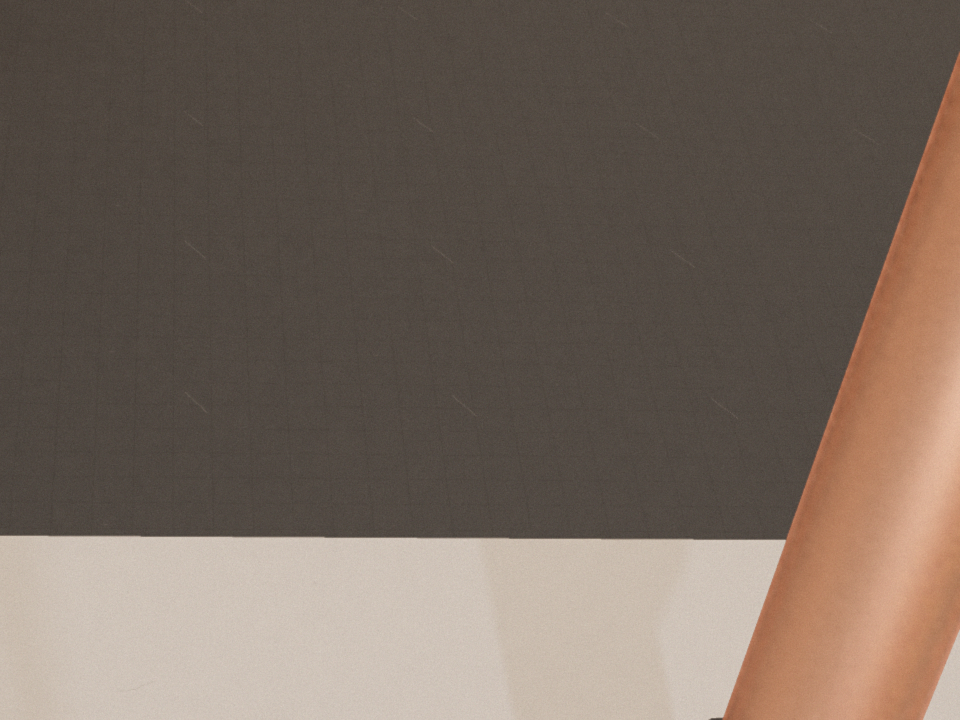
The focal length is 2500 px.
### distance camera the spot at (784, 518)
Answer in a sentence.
The spot at (784, 518) sits about 2.12 m away.

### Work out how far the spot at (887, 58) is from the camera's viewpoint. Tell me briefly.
Around 2.78 m.

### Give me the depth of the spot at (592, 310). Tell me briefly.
Close to 2.34 m.

